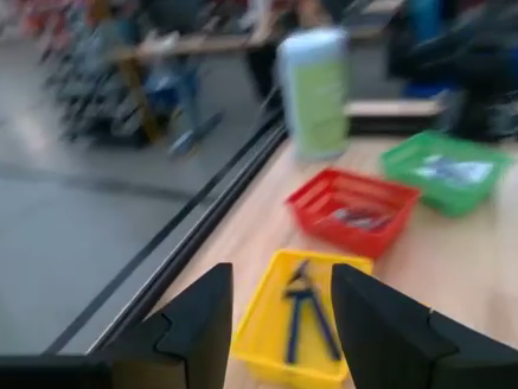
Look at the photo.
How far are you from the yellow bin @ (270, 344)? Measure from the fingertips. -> 34.0 cm.
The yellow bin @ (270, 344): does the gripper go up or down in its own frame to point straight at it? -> Down.
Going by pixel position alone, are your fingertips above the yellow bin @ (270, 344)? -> Yes.
